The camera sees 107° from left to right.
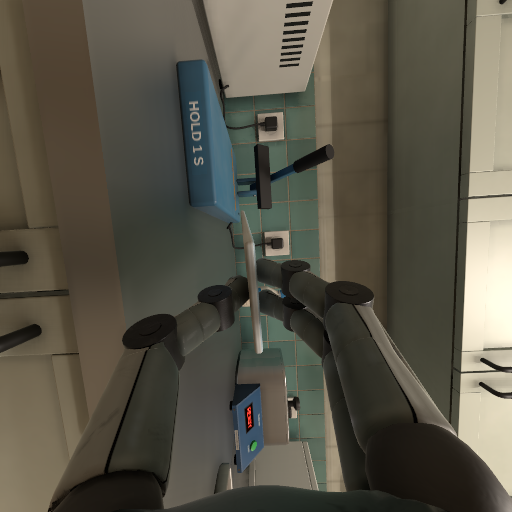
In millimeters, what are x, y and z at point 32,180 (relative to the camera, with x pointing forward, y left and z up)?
(144, 169, 57)

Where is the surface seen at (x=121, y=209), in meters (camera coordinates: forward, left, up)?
(0.129, 0.092, 0.032)

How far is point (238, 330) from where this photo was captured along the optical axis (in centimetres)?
65.4

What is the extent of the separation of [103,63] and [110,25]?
1.39 inches

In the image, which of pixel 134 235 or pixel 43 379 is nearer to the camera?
pixel 134 235

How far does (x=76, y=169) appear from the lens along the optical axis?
0.12m

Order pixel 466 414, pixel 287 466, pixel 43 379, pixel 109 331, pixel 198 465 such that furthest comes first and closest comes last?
pixel 287 466
pixel 466 414
pixel 198 465
pixel 43 379
pixel 109 331

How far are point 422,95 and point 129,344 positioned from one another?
78.7cm

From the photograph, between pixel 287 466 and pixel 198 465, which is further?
pixel 287 466

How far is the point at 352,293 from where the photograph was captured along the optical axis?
0.07 m

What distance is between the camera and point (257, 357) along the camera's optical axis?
0.55m

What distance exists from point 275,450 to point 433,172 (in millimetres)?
986

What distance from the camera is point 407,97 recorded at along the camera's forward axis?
54.5 cm

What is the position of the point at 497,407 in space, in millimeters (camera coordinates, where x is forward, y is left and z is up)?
(460, -585, -367)

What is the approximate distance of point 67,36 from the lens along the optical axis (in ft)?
0.36

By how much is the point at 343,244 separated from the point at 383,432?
704mm

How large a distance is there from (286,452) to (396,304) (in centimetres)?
63.4

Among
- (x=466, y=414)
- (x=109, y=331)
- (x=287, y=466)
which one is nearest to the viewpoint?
(x=109, y=331)

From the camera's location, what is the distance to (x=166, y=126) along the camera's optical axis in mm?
204

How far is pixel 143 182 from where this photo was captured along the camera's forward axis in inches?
6.16

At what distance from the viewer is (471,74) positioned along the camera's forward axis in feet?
1.27

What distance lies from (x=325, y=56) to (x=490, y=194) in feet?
2.04

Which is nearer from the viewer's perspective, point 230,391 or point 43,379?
point 43,379
